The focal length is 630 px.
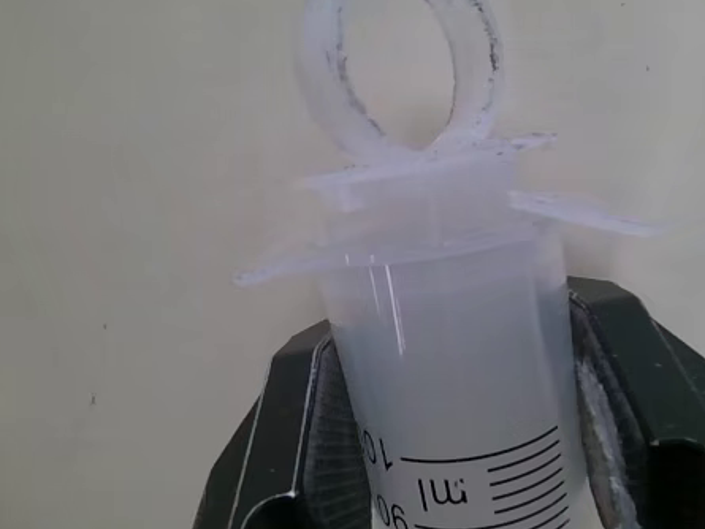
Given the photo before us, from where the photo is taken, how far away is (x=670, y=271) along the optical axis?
0.327 ft

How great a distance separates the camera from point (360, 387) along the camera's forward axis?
0.08 m

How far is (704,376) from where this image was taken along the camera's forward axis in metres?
0.07

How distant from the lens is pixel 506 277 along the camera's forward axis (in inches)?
2.99

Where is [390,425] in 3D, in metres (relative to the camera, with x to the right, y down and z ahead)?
(0.005, 0.021, 0.082)

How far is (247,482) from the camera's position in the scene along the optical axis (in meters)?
0.07

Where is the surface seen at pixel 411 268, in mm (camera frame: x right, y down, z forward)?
(7, 1, 75)

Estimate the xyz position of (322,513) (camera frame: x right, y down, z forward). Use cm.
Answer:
(-0.3, 2.7, 6.6)

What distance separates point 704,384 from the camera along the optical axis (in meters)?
0.06

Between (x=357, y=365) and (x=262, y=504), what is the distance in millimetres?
25

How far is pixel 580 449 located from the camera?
0.08 meters

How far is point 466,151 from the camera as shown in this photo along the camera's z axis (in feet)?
0.24

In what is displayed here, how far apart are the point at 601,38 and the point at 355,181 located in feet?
0.16

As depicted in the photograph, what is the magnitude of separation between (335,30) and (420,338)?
0.139 ft

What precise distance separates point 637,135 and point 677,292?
2.7 cm

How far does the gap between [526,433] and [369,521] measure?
0.080ft

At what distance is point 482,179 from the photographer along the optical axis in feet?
0.24

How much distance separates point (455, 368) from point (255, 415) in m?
0.03
